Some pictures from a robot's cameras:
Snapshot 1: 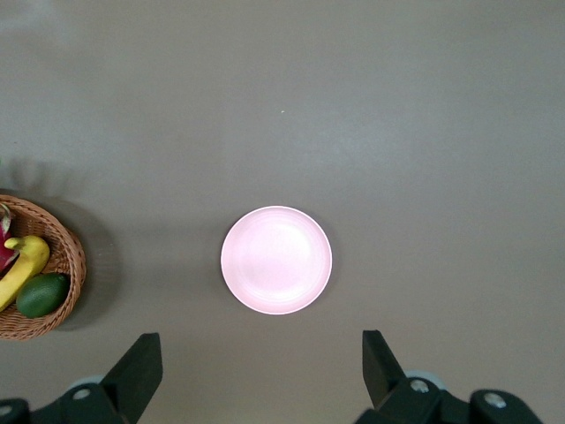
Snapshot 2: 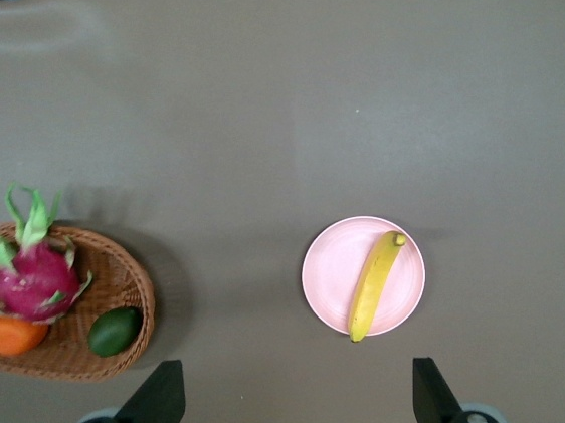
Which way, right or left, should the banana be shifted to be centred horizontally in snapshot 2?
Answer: left
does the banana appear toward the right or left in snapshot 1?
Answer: left
